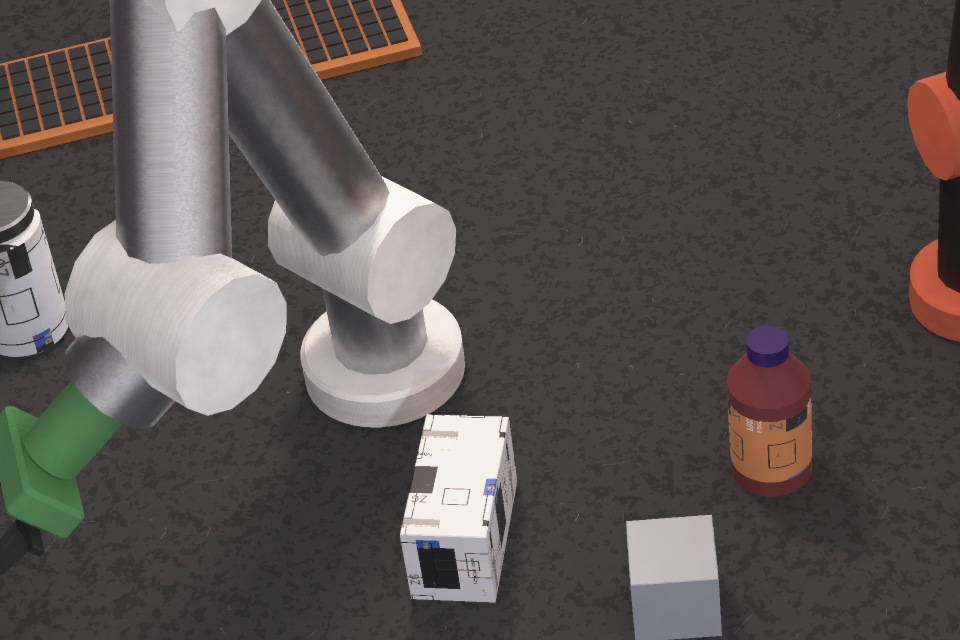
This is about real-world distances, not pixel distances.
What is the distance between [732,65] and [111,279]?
83.1 centimetres

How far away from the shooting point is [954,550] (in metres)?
1.806

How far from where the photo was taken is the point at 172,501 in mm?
1921

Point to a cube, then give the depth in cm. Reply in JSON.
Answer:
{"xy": [674, 578], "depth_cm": 173.2}

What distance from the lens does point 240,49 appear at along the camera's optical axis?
166.3cm

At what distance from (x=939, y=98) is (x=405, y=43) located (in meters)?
0.630

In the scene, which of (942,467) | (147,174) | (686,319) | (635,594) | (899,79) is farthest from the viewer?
(899,79)

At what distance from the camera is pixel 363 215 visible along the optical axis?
183.4cm

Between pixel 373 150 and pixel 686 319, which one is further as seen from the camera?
pixel 373 150

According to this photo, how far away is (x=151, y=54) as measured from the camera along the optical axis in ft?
5.197

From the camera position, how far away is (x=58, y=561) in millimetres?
1887

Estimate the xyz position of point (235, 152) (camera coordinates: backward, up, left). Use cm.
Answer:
(-223.3, 14.8, 21.7)

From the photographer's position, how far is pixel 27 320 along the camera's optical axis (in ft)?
6.658

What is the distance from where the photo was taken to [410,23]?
91.68 inches

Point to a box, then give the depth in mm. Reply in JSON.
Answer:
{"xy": [459, 508], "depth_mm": 1789}

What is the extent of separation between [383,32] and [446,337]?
0.448 metres

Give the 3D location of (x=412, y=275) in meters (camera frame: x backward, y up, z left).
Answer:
(-1.883, 0.033, 0.050)

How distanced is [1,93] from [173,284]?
79.8 cm

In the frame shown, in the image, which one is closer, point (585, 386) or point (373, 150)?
point (585, 386)
